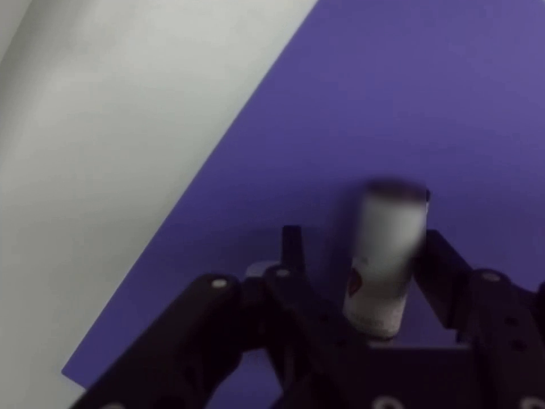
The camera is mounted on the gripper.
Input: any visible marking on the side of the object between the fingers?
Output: Yes, there's a small dark reddish spot near its lower left side.
Input: The bottle @ <383, 272> to the point at <321, 213>, how far? Answer in a sentence.
Output: That's roughly 3.7 centimetres.
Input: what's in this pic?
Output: A wrist-camera style view of dark gripper fingers around a pale, dark-topped cylindrical object on a purple surface, with a whitish area to the left.
Input: Find the distance between the bottle @ <383, 272> and the camera. Tell me briefly.
Output: Estimated at 16.2 centimetres.
Input: What's the distance to the point at <403, 19> from the camera position? Answer in a sentence.
Output: Its depth is about 15.9 centimetres.
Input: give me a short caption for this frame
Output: Gripper around a small pale cylinder
Input: Quick one: depth of the point at <74, 167>? Answer in a sentence.
Output: I'd estimate 19.2 centimetres.
